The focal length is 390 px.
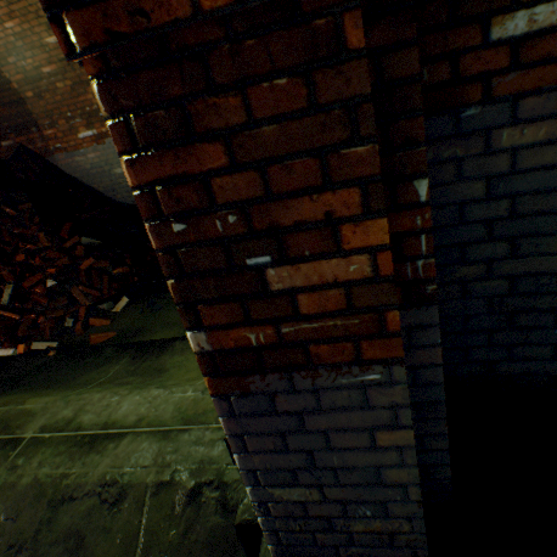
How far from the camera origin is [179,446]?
2689mm

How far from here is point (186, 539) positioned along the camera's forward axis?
2.29 meters

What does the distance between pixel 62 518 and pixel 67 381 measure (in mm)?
1896

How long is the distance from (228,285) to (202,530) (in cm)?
183

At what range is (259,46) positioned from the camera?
840 millimetres

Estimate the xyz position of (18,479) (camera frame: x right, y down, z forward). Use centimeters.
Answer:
(-180, 138, 275)

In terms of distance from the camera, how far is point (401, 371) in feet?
3.99

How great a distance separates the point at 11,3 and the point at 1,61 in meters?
1.15

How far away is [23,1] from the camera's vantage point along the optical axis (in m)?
5.12

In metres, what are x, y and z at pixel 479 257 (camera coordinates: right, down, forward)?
(0.86, -0.10, 1.69)

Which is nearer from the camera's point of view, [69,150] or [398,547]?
[398,547]

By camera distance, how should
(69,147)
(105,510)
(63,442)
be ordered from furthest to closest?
(69,147) > (63,442) > (105,510)

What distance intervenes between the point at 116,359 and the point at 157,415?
5.66 feet

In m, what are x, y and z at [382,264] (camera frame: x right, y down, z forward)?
(0.28, -0.04, 1.06)

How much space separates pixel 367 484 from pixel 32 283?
243 inches

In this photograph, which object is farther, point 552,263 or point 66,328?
point 66,328

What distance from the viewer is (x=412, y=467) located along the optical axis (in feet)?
4.63

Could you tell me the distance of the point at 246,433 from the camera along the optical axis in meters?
1.44

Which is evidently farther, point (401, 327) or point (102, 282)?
point (102, 282)

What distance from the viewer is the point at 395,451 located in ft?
4.54

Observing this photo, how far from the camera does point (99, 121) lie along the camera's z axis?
21.6ft

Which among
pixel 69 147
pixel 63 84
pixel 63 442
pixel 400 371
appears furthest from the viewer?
pixel 69 147

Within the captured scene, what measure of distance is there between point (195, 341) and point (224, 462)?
1548 mm
